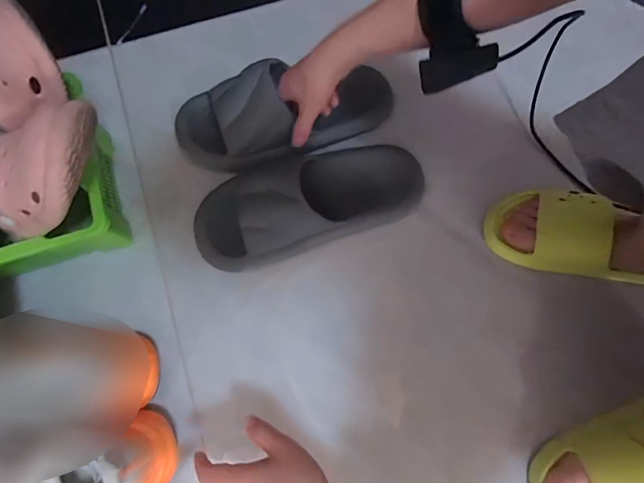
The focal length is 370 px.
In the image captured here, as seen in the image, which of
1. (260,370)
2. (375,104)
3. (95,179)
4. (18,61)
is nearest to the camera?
(18,61)

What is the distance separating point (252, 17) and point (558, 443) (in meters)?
0.726

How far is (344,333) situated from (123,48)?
0.542m

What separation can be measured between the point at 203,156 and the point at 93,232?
0.175m

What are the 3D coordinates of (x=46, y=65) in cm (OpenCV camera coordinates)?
(-25.0, -16.0, 33.3)

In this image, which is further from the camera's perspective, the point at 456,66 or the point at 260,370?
the point at 260,370

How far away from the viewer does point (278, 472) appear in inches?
11.64

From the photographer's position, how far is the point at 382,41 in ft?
1.189

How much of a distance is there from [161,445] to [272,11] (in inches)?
24.87

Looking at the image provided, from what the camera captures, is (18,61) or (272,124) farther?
(272,124)

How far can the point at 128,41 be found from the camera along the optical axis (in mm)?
566

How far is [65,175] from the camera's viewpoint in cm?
30.1

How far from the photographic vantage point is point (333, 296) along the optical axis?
50.5 centimetres

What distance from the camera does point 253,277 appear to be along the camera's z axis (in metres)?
0.492

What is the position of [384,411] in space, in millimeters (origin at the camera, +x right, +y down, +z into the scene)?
(79, 217, 467)

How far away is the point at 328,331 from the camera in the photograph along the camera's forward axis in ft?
1.626

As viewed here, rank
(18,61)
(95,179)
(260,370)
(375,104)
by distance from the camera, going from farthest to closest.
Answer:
(375,104) > (260,370) > (95,179) > (18,61)

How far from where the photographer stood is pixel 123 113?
548 millimetres

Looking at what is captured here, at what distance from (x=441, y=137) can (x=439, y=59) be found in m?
0.197

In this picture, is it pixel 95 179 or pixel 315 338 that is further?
pixel 315 338

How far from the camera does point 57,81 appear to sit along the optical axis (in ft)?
1.130

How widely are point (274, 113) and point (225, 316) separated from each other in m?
0.272

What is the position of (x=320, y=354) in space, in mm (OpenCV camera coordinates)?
(-3, 151, 489)
